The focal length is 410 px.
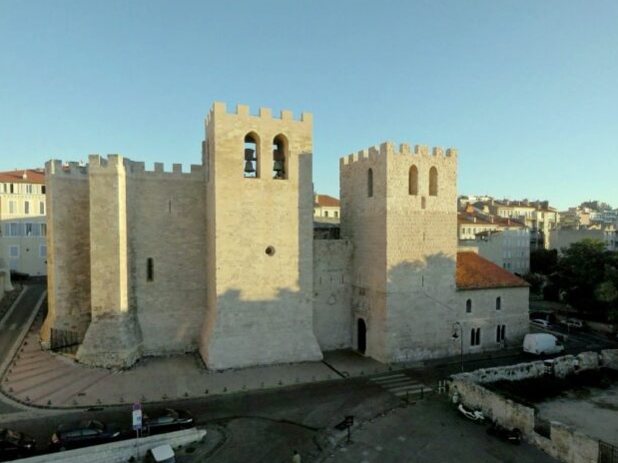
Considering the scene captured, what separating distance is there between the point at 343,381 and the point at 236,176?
12.9m

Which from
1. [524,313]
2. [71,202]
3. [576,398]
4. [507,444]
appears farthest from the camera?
[524,313]

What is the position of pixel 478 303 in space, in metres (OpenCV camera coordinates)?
(11.37, 4.85, 28.39)

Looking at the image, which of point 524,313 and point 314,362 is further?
point 524,313

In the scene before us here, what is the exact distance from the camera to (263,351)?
2422 cm

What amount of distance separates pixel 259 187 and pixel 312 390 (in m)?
11.6

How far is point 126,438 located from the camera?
16.0m

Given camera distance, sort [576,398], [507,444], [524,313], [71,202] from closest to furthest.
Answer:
[507,444], [576,398], [71,202], [524,313]

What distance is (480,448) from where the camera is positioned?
54.6ft

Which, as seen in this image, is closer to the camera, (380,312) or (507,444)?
(507,444)

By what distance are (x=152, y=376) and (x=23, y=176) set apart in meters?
36.2

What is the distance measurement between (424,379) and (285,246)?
1083cm

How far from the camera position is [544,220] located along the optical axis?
3029 inches

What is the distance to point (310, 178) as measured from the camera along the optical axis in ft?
83.3

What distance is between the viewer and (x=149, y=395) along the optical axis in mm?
19936

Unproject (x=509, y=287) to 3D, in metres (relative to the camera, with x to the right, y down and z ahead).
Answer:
(13.78, 3.87, 29.20)

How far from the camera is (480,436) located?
17626 mm

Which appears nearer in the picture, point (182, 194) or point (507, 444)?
point (507, 444)

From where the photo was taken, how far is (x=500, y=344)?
29128 mm

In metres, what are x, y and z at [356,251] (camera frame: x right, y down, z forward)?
(3.19, 1.37, 28.03)

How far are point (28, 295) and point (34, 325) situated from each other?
9971mm

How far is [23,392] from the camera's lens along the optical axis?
19.6 m

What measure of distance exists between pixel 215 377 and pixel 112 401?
17.4 ft
